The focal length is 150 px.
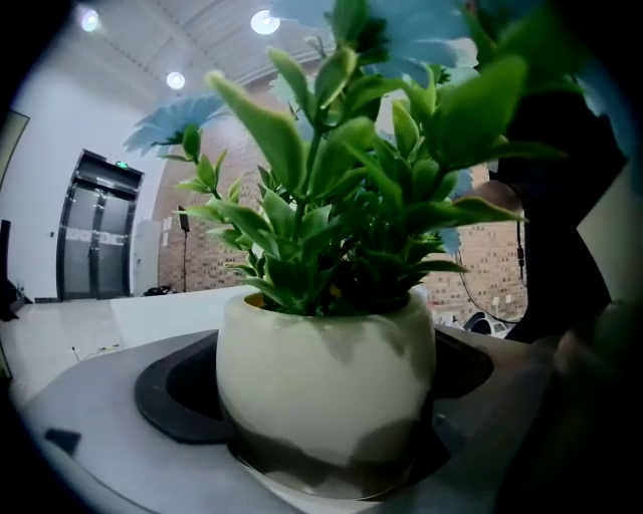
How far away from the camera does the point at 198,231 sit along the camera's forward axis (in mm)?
2090

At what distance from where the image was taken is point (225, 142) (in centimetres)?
214.7

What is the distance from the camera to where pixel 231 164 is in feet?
6.70

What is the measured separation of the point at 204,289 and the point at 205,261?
0.44 meters

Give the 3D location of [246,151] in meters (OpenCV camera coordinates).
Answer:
(-1.235, -1.661, 1.994)

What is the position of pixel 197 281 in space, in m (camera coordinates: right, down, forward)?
(-2.042, 0.429, 2.021)

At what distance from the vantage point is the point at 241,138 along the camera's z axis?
6.755 ft

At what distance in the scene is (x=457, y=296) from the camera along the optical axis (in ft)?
4.21

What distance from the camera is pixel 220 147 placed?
2165mm

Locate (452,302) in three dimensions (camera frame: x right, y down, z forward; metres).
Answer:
(1.354, 0.504, 1.289)

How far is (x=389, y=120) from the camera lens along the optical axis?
1.35m

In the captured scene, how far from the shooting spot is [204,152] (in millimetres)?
2276

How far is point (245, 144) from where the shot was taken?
2017mm
